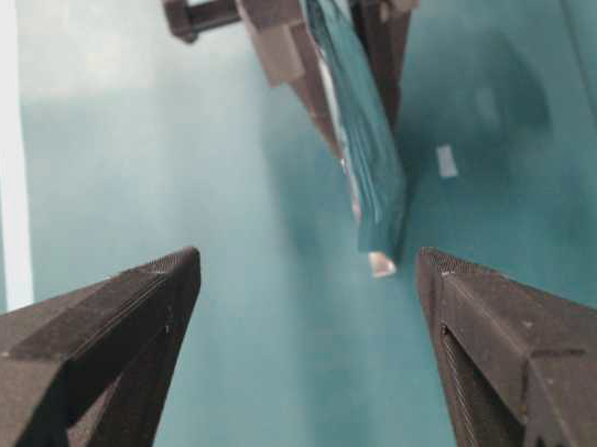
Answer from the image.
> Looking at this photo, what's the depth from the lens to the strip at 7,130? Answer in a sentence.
The distance from the camera to the strip at 7,130 is 43.9 centimeters.
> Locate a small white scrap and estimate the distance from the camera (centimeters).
446,162, 40.2 centimeters
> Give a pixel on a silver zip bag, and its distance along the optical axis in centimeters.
There isn't a silver zip bag in this view.
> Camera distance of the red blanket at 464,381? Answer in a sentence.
I can't tell, because I don't see any red blanket.
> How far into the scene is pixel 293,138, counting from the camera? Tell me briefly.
Along the camera's viewing axis, pixel 293,138 is 41.6 centimeters out.
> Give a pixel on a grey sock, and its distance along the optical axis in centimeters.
I don't see a grey sock.
